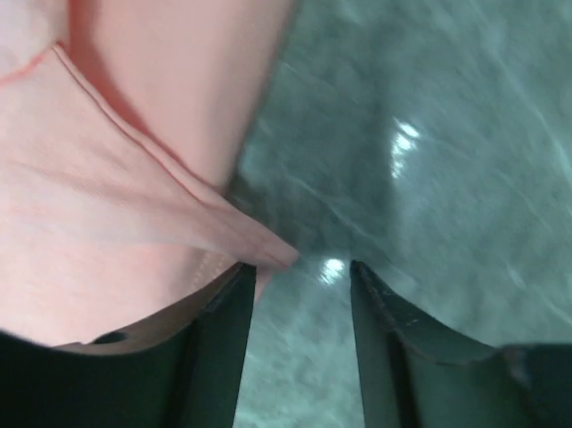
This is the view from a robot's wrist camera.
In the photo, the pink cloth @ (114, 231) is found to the left of the gripper.
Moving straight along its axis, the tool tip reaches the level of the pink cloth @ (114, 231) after 0.6 cm.
